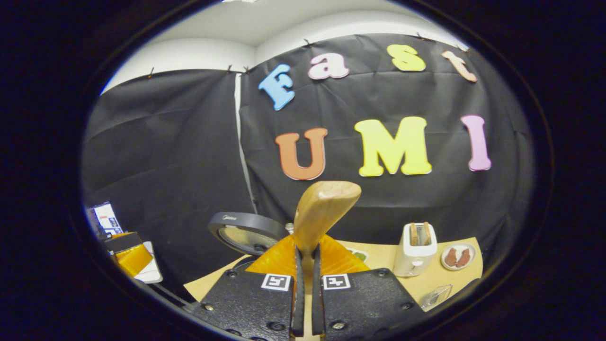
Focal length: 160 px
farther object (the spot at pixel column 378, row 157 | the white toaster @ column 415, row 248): the spot at pixel column 378, row 157
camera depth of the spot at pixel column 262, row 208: 103.2 cm
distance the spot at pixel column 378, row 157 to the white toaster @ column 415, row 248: 50.1 cm
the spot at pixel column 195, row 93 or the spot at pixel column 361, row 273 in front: the spot at pixel column 361, row 273
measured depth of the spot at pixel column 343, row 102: 71.1 cm
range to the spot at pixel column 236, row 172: 98.4 cm
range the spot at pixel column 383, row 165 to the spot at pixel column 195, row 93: 137.3 cm
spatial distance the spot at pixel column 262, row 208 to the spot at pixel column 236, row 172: 34.2 cm
